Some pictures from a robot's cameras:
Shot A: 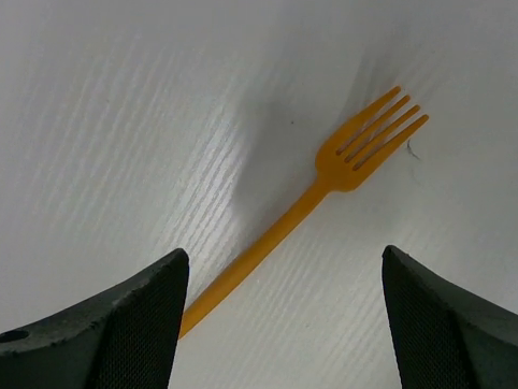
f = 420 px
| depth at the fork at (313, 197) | 180 mm |
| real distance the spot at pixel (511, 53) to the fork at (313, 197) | 95 mm |
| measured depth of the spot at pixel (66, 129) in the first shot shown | 190 mm |
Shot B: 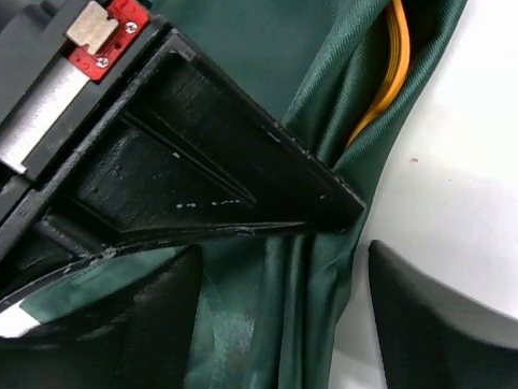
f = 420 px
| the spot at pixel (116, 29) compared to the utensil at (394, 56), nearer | The spot at pixel (116, 29) |
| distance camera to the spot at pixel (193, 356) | 189 mm |
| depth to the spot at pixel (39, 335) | 75 mm |
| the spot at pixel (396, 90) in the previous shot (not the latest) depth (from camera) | 162 mm |
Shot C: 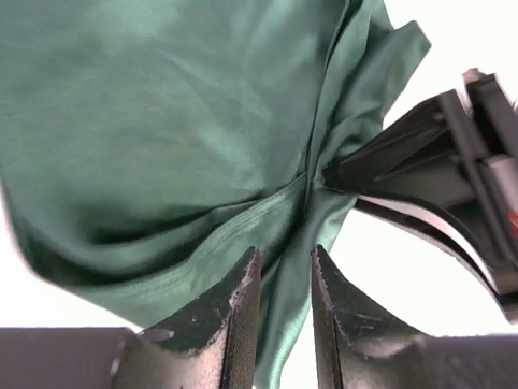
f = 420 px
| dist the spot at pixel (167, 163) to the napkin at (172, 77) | 40 mm |
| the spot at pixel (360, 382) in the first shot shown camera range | 200 mm |
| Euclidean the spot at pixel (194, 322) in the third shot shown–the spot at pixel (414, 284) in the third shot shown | 289 mm |
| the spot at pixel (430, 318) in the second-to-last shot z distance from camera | 83 mm |
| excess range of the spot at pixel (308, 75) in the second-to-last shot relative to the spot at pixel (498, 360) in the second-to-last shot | 84 mm |
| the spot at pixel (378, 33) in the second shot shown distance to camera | 134 mm |
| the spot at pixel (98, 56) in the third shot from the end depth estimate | 179 mm |
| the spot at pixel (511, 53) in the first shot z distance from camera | 154 mm |
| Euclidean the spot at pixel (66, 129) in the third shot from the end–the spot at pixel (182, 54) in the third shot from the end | 62 mm |
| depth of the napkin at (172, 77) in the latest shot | 201 mm |
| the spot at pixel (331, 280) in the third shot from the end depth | 189 mm |
